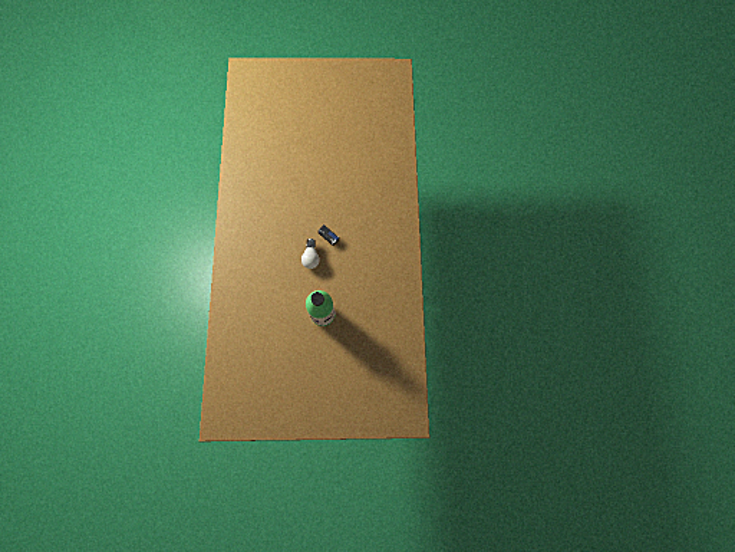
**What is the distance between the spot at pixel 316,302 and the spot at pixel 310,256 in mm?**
approximately 208 mm

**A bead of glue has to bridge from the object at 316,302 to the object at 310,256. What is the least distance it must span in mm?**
approximately 91 mm

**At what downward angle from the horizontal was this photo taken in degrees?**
approximately 74°

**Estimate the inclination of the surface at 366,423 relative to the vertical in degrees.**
approximately 90°

